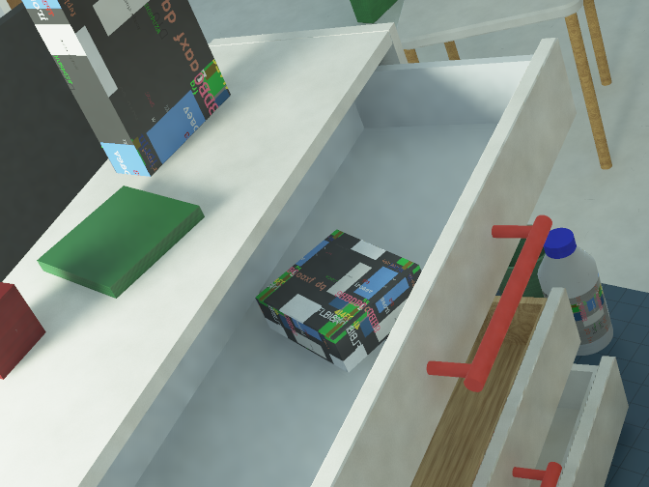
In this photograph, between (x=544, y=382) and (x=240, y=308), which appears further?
(x=544, y=382)

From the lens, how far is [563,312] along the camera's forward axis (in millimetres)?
967

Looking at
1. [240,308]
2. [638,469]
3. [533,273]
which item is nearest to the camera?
[240,308]

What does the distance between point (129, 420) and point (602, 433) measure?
0.493 m

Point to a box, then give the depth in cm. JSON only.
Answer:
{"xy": [340, 299], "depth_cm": 71.7}

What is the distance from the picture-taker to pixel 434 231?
0.789m

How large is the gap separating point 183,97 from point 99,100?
7.2cm

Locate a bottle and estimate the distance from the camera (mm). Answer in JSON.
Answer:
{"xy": [579, 288], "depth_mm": 1074}

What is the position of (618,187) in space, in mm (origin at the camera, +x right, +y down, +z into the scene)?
(698, -132, 2701)

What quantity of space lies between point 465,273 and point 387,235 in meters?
0.134

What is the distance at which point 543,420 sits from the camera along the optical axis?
93.0 centimetres

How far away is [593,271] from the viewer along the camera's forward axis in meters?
1.078

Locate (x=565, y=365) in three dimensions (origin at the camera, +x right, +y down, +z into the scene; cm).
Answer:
(20.6, 10.4, 97.3)

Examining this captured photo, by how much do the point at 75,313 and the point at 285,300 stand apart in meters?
0.132

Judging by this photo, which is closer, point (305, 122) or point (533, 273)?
point (305, 122)

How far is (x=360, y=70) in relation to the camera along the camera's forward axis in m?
0.838

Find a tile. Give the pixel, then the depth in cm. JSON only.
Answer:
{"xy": [121, 240], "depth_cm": 74.7}

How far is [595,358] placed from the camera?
3.665 feet

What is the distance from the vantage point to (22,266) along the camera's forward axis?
78.4 cm

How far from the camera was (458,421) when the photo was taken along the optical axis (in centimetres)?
98.2
